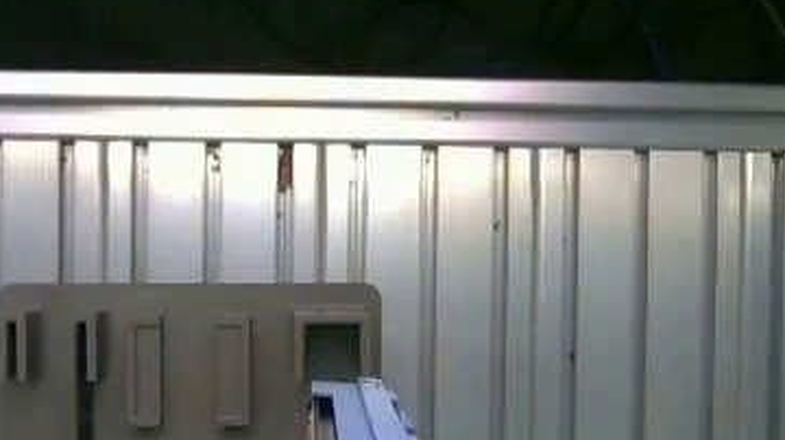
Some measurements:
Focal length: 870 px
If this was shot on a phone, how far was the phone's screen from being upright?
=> approximately 83 degrees
